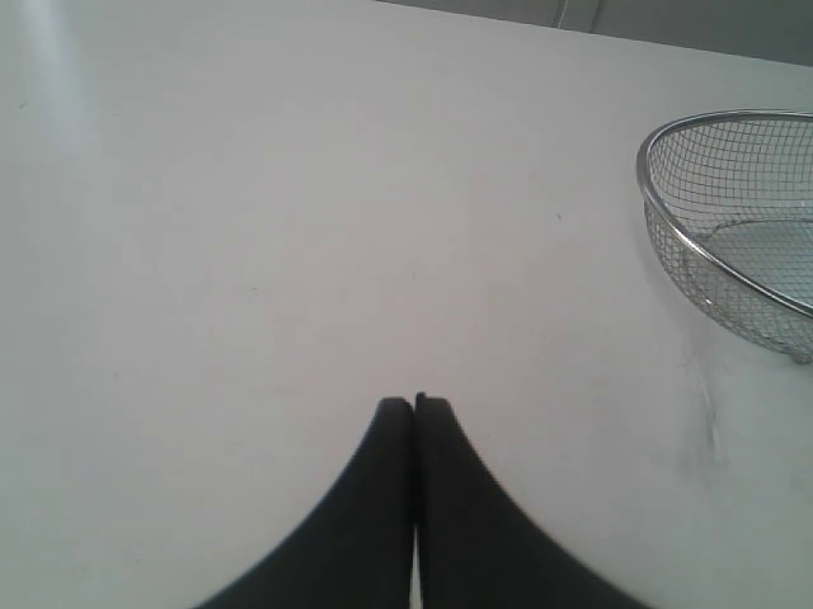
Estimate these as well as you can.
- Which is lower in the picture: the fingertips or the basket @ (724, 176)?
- the fingertips
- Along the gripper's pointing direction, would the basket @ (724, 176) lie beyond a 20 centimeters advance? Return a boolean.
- true
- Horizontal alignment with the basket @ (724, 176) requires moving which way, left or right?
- right
